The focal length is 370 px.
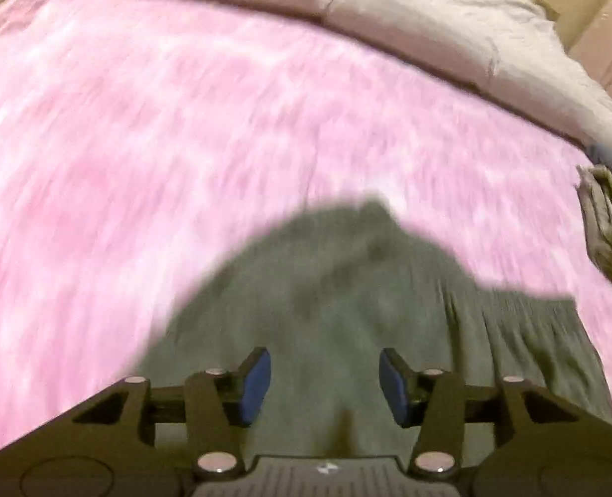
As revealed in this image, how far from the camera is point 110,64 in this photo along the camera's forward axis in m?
0.321

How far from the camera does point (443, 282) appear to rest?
274 millimetres

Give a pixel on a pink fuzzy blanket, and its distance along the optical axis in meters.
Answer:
[135,158], 0.265 meters

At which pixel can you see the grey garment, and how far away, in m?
(359, 307), 0.243 m

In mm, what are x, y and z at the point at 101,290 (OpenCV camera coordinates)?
(-125, 24, 203)

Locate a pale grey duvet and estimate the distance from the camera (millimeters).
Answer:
(384, 3), 465 millimeters

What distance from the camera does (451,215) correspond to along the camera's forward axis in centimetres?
34.3

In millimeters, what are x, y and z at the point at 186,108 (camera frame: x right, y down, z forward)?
(-109, -128, 313)

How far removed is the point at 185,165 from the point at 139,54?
0.190 m

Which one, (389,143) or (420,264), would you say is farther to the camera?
(389,143)

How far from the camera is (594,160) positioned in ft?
1.622

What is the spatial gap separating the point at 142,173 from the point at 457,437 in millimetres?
267

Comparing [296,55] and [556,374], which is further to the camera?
[296,55]

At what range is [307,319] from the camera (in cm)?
22.7

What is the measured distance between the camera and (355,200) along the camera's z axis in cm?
31.0

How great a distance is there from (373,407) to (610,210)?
1.524 ft

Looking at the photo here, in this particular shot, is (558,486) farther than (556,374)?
No

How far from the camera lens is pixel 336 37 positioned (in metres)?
0.495

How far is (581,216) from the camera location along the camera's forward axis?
454mm

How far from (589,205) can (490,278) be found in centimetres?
31.0
